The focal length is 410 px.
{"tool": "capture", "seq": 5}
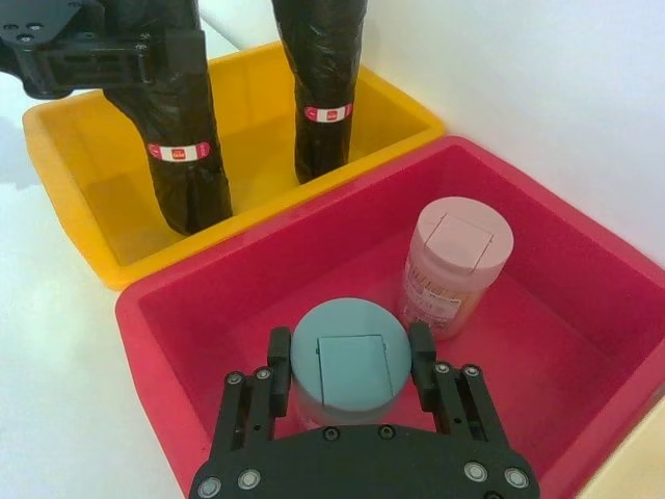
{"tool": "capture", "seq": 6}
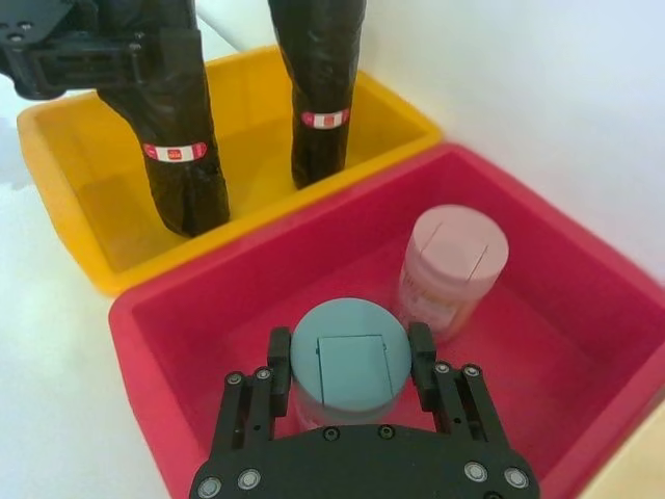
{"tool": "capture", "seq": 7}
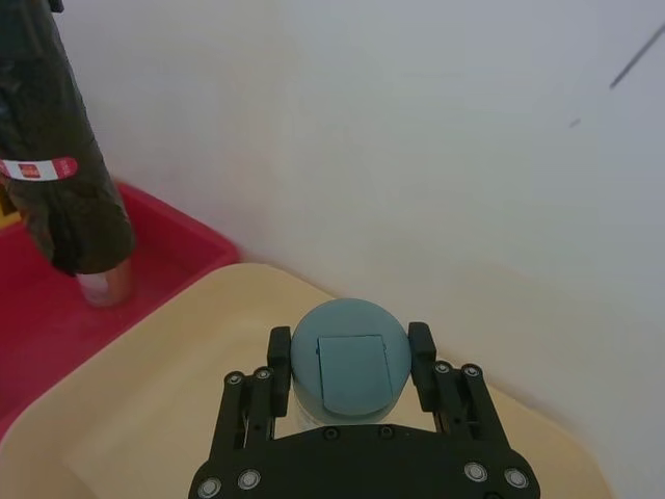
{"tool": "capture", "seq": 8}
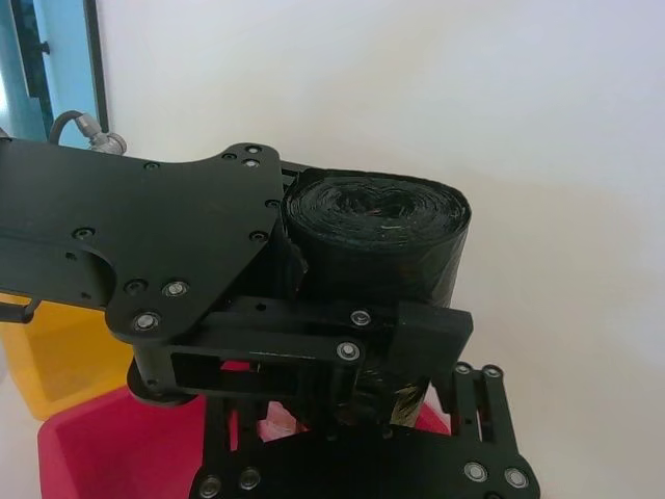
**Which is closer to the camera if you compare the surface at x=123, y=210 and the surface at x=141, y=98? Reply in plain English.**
Between the surface at x=123, y=210 and the surface at x=141, y=98, the one closer to the camera is the surface at x=123, y=210.

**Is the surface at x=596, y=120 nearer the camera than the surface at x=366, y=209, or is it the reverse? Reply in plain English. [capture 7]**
Between the surface at x=596, y=120 and the surface at x=366, y=209, the one that comes first in depth is the surface at x=596, y=120.

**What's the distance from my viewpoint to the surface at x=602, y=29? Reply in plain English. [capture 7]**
The surface at x=602, y=29 lies at roughly 181 millimetres from the camera.

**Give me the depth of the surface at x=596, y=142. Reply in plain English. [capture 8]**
By my estimate, the surface at x=596, y=142 is 209 millimetres from the camera.

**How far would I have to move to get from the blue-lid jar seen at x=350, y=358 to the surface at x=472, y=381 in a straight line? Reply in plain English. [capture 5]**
A straight line from the blue-lid jar seen at x=350, y=358 to the surface at x=472, y=381 would be 44 millimetres long.

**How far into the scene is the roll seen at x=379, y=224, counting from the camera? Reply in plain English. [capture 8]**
The distance between the lens and the roll seen at x=379, y=224 is 103 millimetres.

